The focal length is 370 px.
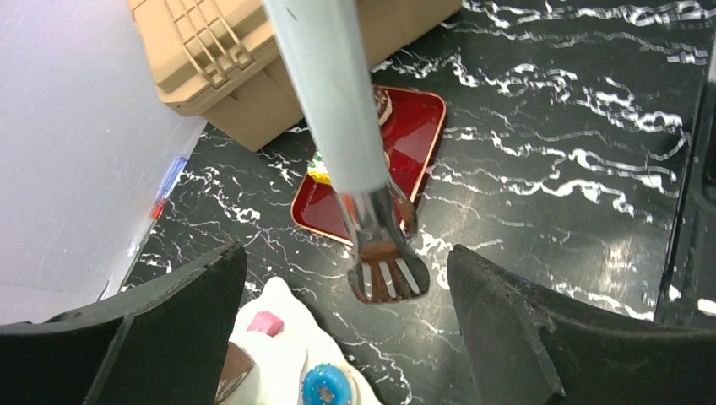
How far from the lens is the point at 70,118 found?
51.8cm

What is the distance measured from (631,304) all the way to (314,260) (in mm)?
370

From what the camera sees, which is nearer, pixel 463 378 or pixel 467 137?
pixel 463 378

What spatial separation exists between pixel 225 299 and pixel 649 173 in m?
0.481

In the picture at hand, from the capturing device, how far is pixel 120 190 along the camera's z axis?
60.2 cm

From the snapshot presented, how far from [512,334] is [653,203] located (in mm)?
429

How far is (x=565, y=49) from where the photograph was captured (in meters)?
0.493

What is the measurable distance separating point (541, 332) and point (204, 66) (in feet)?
1.497

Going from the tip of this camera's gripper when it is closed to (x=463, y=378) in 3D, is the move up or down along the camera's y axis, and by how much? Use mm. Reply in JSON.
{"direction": "down", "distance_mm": 174}

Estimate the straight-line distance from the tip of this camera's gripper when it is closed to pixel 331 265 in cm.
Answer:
35.9

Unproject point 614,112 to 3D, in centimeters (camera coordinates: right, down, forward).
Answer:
(32.4, -11.5, 44.5)

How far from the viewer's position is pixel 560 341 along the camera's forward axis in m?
0.068

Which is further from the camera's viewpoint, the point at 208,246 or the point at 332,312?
the point at 208,246

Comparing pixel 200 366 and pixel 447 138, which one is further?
pixel 447 138

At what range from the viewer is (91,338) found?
0.061 meters

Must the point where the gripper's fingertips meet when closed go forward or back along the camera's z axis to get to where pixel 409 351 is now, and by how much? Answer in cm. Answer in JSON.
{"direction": "forward", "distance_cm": 28.2}

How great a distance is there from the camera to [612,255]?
39.5 centimetres

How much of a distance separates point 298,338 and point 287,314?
0.035m

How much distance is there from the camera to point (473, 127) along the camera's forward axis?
1.640 feet

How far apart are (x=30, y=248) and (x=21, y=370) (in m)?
0.623

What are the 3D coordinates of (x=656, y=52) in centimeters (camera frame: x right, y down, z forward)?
(38.2, -19.2, 45.2)

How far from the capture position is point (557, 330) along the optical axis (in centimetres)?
6.9

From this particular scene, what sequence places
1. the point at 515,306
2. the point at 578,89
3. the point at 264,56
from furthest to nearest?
the point at 578,89 > the point at 264,56 > the point at 515,306

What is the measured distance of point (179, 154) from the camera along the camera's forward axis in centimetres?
67.0

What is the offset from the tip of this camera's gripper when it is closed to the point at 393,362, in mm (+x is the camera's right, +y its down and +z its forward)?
(52, 168, 283)

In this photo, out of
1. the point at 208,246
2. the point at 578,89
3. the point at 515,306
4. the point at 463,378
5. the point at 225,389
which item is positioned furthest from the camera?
the point at 208,246

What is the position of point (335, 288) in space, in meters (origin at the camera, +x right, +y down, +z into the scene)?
(-0.021, 0.111, 0.487)
